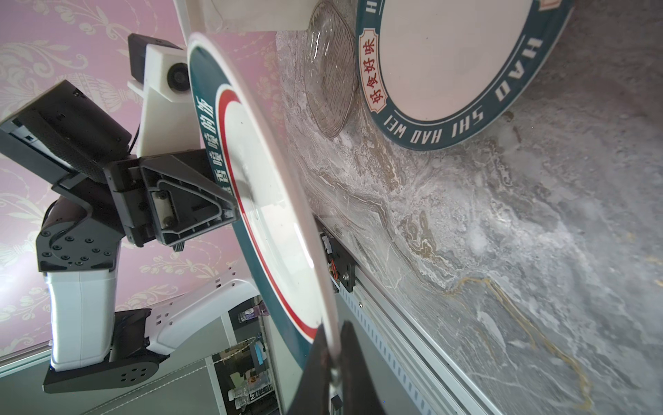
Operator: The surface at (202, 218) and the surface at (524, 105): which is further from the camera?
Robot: the surface at (202, 218)
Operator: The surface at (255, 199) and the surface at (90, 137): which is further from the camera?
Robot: the surface at (90, 137)
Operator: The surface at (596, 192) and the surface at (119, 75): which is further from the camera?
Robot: the surface at (119, 75)
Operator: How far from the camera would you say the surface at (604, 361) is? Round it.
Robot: 0.13 metres
